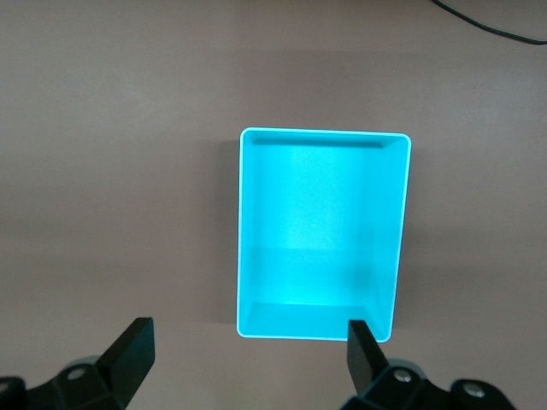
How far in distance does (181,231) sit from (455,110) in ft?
1.67

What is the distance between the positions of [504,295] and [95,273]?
2.447ft

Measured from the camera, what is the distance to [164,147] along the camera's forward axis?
0.56 metres

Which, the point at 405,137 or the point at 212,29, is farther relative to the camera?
the point at 212,29

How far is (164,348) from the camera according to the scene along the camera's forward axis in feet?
2.05

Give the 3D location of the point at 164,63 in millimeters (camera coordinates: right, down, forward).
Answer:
(-182, -234, 539)

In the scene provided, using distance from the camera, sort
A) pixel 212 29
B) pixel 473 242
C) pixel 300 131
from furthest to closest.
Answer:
pixel 473 242 > pixel 212 29 > pixel 300 131

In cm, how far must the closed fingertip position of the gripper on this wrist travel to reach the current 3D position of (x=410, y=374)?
8.1

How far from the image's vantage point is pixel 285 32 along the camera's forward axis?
20.77 inches

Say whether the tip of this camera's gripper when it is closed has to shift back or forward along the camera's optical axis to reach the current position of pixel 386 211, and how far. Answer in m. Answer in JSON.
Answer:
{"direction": "forward", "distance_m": 0.359}

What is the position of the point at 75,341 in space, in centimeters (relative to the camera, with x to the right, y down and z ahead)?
(-38.2, 25.8, 62.5)

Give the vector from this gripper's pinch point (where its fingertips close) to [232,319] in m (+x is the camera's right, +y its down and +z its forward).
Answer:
(-0.068, 0.151, 0.448)

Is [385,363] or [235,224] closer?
[385,363]

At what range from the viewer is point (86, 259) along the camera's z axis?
59.7cm

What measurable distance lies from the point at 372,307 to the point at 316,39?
45.7cm

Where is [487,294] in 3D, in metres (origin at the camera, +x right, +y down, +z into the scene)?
(0.384, 0.159, 0.593)

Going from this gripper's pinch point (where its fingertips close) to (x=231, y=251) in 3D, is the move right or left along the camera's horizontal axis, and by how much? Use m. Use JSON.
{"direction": "left", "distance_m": 0.068}

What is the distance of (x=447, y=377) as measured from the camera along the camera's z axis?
620mm

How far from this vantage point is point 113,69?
54.2cm

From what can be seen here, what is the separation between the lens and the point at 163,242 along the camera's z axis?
1.934ft

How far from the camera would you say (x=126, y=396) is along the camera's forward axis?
122 mm

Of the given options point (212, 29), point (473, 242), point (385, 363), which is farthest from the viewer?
point (473, 242)

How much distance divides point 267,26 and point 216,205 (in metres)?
0.30

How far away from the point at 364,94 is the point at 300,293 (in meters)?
0.36

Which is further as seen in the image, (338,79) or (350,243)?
(350,243)

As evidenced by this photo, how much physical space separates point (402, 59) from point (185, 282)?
20.94 inches

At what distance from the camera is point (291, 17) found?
52.4 cm
